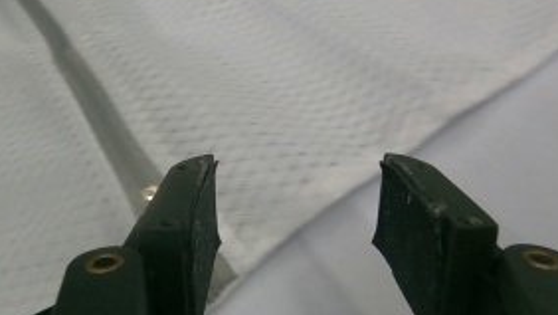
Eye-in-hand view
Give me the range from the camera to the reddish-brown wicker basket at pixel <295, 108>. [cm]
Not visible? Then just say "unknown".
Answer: unknown
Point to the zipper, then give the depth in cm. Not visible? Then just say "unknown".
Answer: <72, 78>, 22.5 cm
